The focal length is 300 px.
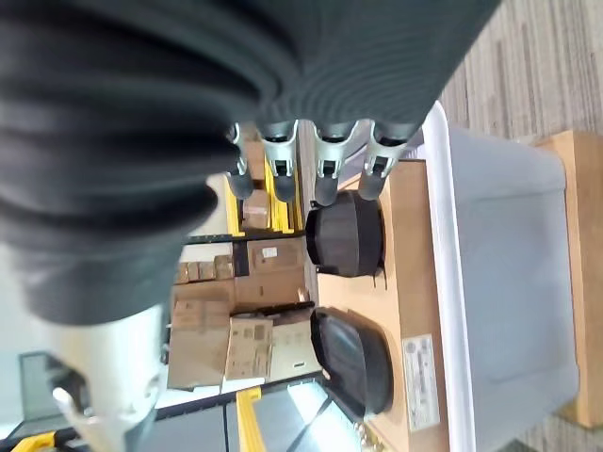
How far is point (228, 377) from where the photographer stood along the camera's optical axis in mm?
1649

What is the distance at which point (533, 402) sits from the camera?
47.5cm

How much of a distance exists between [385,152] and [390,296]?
1.050ft

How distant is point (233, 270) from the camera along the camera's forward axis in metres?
2.059

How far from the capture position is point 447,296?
0.389 m

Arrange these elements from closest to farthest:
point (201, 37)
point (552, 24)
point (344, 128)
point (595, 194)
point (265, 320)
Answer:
point (201, 37) < point (344, 128) < point (595, 194) < point (552, 24) < point (265, 320)

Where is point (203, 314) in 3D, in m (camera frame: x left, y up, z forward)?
(0.508, -0.437, 1.771)

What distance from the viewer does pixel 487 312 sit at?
425mm

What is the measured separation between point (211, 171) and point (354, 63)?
0.046m

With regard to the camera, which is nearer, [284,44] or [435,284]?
[284,44]

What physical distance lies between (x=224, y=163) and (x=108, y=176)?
29mm

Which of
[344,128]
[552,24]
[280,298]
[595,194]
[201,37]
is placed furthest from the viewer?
[280,298]

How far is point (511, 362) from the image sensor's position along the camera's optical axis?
44.9 cm

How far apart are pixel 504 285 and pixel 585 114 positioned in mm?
421

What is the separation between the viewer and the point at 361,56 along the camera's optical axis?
0.239 feet

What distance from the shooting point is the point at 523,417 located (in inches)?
18.35

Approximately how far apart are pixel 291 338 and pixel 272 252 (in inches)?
24.01

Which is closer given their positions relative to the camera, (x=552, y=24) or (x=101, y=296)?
(x=101, y=296)

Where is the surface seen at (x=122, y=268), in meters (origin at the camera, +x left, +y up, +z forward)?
(0.042, -0.007, 0.075)

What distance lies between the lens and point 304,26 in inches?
2.39

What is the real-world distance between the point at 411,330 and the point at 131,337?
0.398 meters

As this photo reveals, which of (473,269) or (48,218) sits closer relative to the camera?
(48,218)

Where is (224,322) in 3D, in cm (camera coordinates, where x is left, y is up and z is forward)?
(36.7, -46.8, 171.9)
